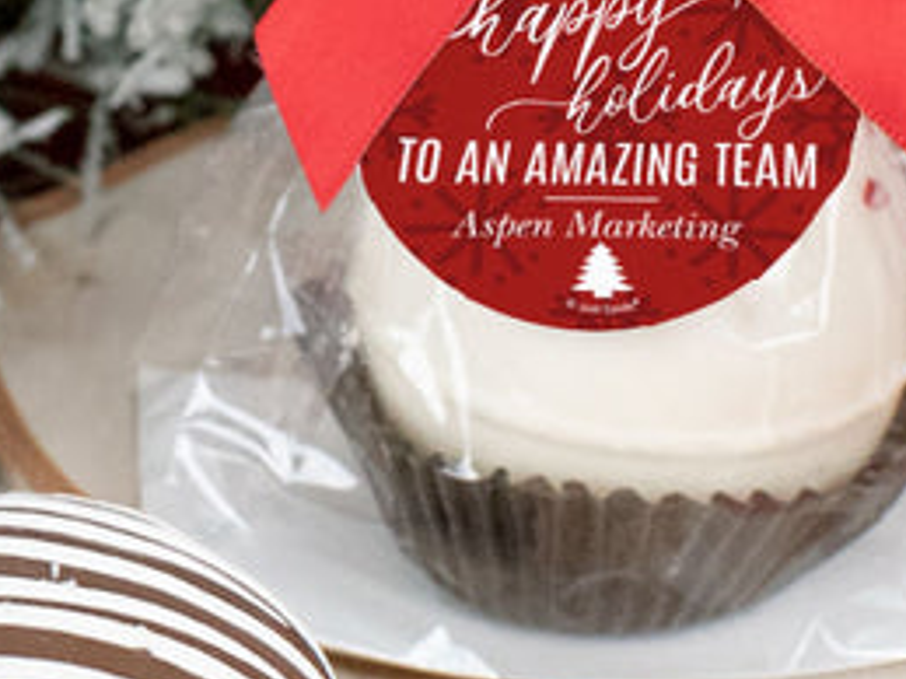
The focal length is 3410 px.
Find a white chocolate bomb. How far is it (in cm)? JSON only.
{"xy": [669, 376], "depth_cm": 33.7}
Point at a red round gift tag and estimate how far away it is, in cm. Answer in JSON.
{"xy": [606, 134], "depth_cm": 33.8}
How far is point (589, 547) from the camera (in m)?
0.345
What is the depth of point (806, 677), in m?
0.348
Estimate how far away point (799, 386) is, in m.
0.337
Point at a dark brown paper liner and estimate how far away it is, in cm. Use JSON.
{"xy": [592, 526], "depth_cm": 34.2}
